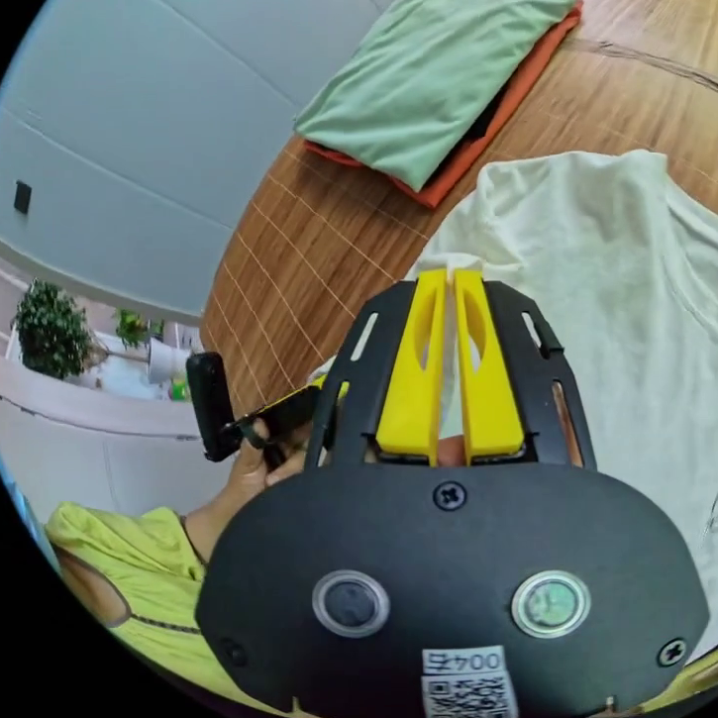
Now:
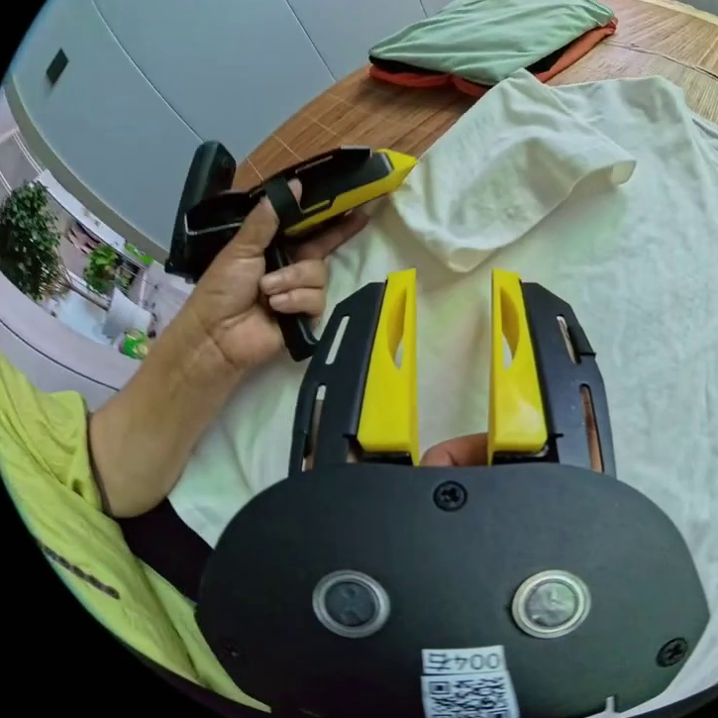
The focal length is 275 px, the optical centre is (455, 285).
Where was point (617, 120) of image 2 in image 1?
[558, 243]
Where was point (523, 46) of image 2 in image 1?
[448, 108]
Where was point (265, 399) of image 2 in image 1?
hidden
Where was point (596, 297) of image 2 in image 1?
hidden
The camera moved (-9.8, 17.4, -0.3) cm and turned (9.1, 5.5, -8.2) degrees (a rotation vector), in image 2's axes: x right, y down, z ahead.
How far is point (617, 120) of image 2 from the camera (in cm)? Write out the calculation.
Same point in image 1: (558, 243)
Lens distortion: too large to triangulate
Depth ≈ 21.7 cm
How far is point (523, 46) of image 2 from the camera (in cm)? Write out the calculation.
Same point in image 1: (448, 108)
Lens distortion: too large to triangulate
Depth ≈ 27.5 cm
